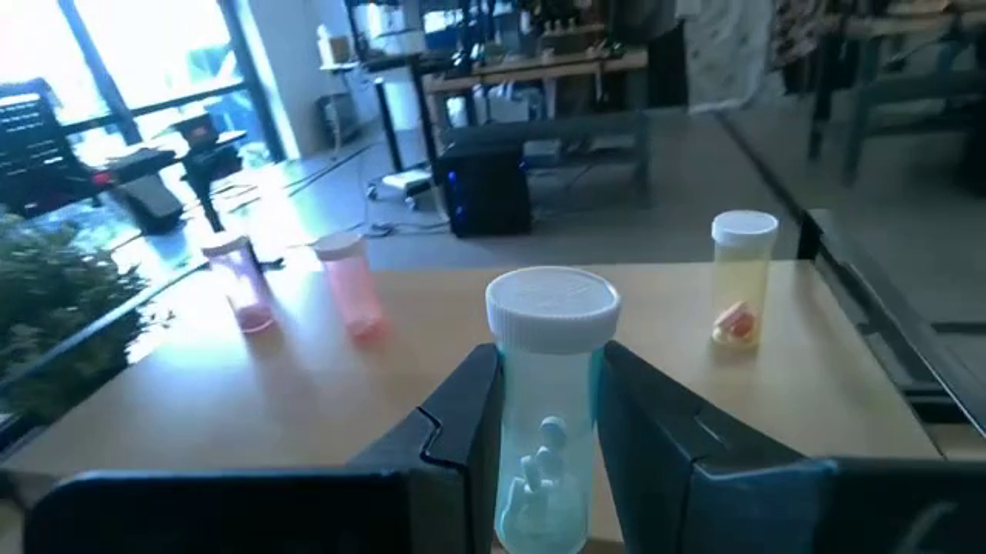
Suppose two grippers wait at opposite side edges of the image. Which one, left or right, has the shorter reach to the pink bottle near (341, 248)?
Left
Suppose both were swapped for identical balls at the same spots. Which ball would appear larger, the pink bottle near (341, 248) or the white cap near (552, 305)?
The white cap
If the arm must approach the pink bottle near (341, 248) from the side without crossing over the white cap near (552, 305) in the image, should it come from the right or left?
Left
Rebuilding this photo as paper cutout layers, should the pink bottle near (341, 248) be placed behind the white cap near (552, 305)?
Yes
